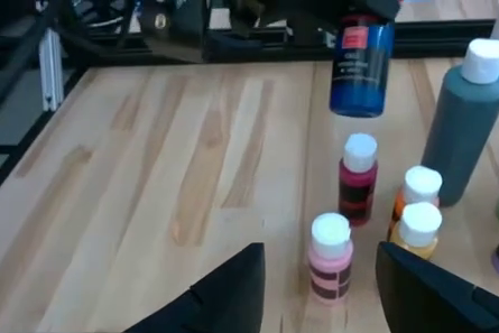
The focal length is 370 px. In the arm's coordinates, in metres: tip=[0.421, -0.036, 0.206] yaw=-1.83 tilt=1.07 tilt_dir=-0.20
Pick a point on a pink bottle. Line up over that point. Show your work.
Pink bottle: at (330, 257)
Going straight down, the gripper lands: below the image
Offset right in the image ≈ 0.000 m
Offset up in the image ≈ 0.079 m
Image right, in the arm's axes = (cos(yaw), sin(yaw)) = (cos(-1.83), sin(-1.83)) = (-0.256, -0.967)
Image up, in the arm's axes = (-sin(yaw), cos(yaw)) = (0.967, -0.256)
Move = offset right × image right + offset up × image up = 0.000 × (-0.256, -0.967) + 0.079 × (0.967, -0.256) = (0.076, -0.020) m
Target = tip + move = (0.421, -0.036) + (0.076, -0.020) = (0.497, -0.056) m
Distance to move = √(0.076² + (-0.020)²) = 0.079 m
Lined up before the move (within 0.02 m)? 0.079 ≥ 0.02, so no
